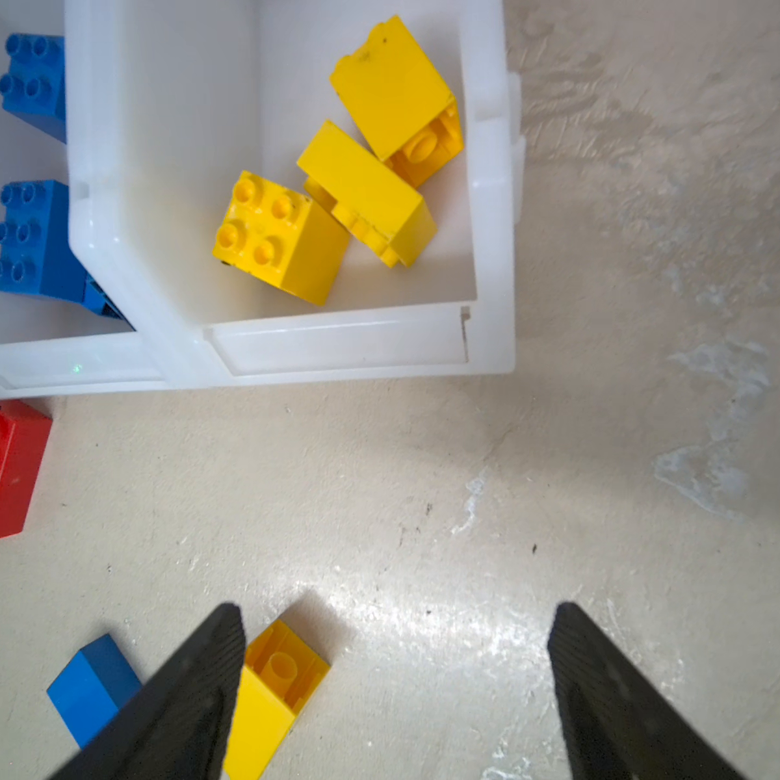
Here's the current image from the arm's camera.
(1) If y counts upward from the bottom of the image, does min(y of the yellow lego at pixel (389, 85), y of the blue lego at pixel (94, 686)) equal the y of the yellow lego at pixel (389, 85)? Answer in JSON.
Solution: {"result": "no"}
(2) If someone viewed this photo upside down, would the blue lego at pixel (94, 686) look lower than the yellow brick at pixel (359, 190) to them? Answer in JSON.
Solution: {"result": "no"}
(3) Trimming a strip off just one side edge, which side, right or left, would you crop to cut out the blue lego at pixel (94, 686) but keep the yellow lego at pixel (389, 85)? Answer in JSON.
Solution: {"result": "left"}
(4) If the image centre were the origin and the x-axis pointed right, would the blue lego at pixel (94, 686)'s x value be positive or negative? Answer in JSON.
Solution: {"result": "negative"}
